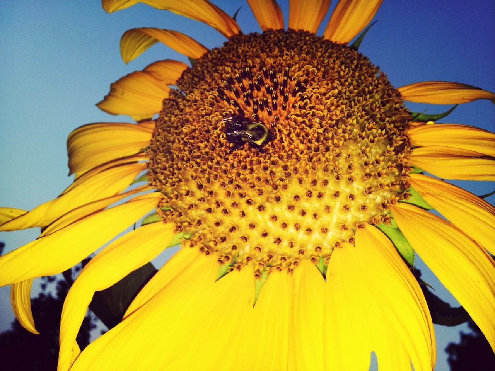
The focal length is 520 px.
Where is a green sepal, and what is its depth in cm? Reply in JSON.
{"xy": [399, 242], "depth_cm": 17.5}
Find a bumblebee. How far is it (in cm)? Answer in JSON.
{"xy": [245, 132], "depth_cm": 17.4}
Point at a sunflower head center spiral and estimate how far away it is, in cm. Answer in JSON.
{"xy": [279, 148], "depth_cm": 17.3}
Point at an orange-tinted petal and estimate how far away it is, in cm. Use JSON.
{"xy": [88, 210], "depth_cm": 20.1}
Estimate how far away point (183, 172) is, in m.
0.18
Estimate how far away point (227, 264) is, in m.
0.18
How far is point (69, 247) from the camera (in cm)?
18.5
